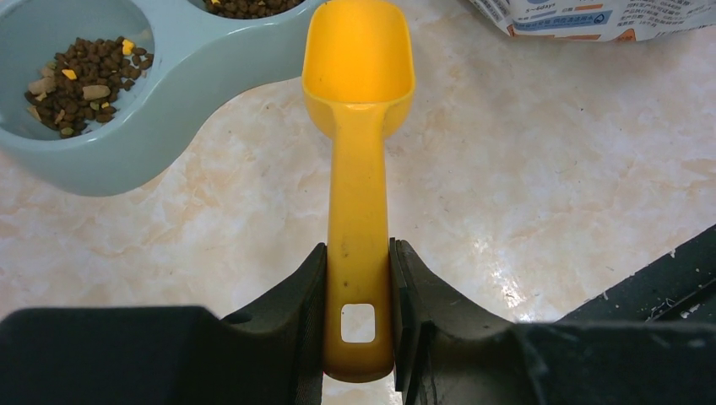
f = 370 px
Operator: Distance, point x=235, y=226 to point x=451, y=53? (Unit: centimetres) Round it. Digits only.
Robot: 23
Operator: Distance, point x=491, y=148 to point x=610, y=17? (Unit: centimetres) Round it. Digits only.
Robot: 12
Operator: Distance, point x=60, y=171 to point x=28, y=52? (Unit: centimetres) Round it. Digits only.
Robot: 10
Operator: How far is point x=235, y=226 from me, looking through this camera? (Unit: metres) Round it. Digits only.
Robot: 0.27
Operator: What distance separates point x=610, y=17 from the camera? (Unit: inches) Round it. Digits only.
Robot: 10
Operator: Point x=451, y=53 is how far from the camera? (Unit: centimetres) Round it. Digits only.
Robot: 31
